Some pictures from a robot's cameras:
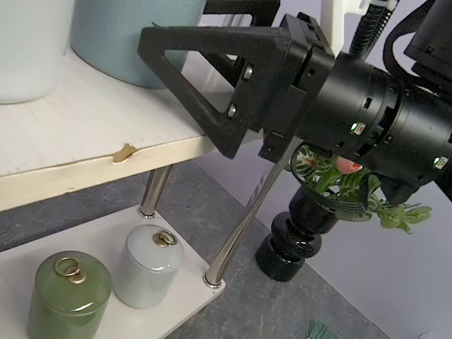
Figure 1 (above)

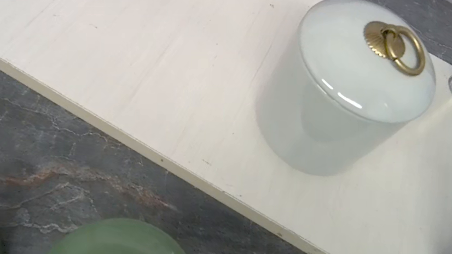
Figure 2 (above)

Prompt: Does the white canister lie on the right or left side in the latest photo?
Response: right

